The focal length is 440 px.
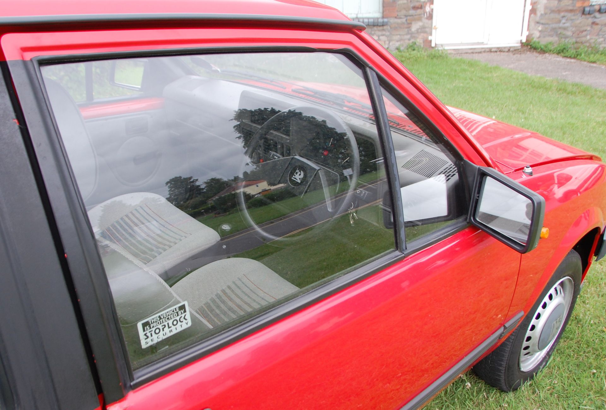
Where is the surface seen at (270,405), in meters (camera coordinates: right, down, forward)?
(-0.08, 0.51, 1.11)

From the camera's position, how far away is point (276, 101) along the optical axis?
1686mm

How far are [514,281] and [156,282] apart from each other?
56.8 inches

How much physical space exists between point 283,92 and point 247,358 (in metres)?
1.01

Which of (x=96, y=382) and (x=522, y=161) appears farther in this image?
(x=522, y=161)

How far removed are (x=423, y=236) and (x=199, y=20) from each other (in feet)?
3.30

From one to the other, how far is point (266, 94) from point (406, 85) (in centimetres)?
57

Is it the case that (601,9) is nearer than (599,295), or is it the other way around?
(599,295)

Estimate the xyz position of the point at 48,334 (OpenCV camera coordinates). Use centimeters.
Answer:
(-47, 24, 81)

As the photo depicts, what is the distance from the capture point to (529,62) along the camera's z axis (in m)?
9.72

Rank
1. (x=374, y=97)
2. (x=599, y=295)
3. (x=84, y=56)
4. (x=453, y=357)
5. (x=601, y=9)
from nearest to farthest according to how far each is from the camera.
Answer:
1. (x=84, y=56)
2. (x=374, y=97)
3. (x=453, y=357)
4. (x=599, y=295)
5. (x=601, y=9)

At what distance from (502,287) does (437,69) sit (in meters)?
7.80

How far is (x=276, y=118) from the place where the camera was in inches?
64.7

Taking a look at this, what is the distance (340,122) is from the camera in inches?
65.4

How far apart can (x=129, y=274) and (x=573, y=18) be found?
11.6 meters

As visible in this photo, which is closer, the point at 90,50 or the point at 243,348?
the point at 90,50

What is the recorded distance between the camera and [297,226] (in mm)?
1508

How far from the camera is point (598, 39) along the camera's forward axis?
381 inches

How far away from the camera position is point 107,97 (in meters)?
1.76

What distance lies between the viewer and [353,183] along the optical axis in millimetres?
1576

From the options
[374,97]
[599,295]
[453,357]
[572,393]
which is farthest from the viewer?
[599,295]

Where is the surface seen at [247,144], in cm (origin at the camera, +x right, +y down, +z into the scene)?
(-20, -22, 156)

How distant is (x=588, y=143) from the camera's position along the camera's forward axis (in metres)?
5.44
